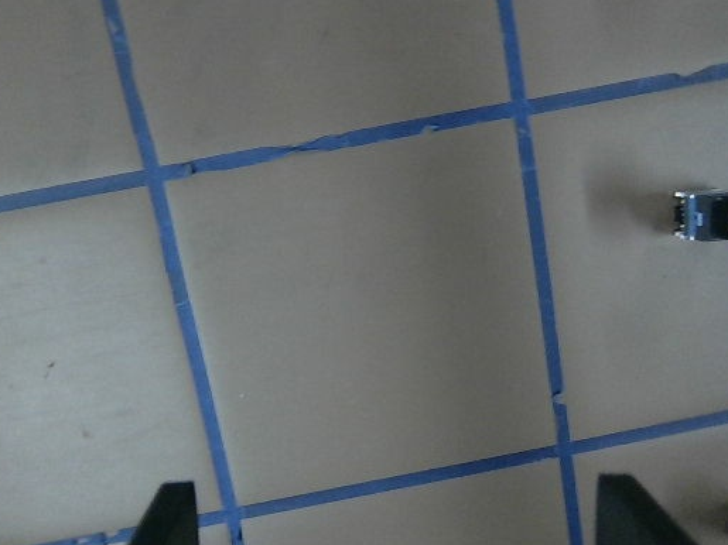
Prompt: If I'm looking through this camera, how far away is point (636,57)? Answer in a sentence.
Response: The distance between the camera and point (636,57) comes out to 42.3 cm.

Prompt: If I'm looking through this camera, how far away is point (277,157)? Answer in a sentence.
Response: The distance between the camera and point (277,157) comes out to 41.5 cm.

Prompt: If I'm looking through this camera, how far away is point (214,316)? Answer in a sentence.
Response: The distance between the camera and point (214,316) comes out to 43.3 cm.

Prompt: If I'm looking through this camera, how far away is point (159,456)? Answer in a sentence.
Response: The distance between the camera and point (159,456) comes out to 45.0 cm.

